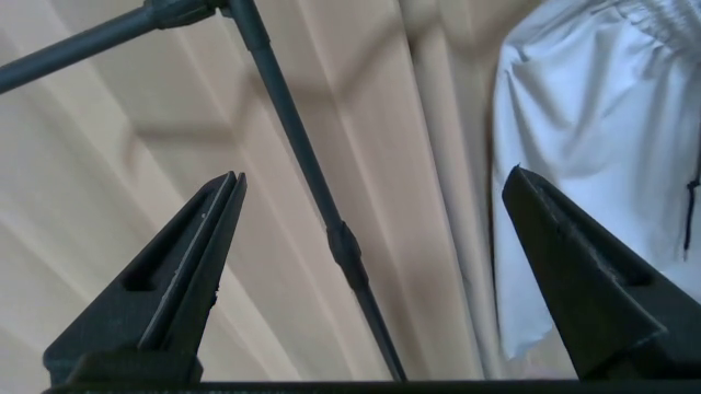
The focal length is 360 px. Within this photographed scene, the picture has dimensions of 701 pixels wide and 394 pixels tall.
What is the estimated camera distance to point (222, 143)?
1.840 ft

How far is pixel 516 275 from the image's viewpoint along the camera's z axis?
701 millimetres

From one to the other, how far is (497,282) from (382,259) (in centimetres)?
23.8

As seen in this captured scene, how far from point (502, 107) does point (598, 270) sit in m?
0.483

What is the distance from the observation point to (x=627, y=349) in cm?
9.0

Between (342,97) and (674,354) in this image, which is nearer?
(674,354)

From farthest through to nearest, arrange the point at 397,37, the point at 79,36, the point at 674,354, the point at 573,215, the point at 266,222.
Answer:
the point at 266,222 > the point at 397,37 > the point at 79,36 > the point at 573,215 > the point at 674,354

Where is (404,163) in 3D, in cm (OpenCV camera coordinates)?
(9.3, -5.1, 58.0)

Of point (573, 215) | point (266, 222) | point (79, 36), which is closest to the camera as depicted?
point (573, 215)

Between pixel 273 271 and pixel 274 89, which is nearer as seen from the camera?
pixel 274 89

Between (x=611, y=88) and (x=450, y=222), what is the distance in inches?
12.36

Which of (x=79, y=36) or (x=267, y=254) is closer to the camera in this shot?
(x=79, y=36)

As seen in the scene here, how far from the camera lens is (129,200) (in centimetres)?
58.9

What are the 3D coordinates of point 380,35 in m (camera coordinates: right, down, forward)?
(0.043, -0.207, 0.464)

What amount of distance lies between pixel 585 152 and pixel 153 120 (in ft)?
1.961

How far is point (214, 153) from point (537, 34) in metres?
0.483

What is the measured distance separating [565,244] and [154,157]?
0.528 metres

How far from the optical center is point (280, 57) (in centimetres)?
49.4

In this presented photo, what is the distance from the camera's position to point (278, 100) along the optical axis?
336mm

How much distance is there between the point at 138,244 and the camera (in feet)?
2.053

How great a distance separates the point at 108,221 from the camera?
23.21 inches

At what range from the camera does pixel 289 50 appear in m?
0.501

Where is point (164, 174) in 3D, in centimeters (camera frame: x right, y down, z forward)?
(-26.7, -3.0, 52.1)
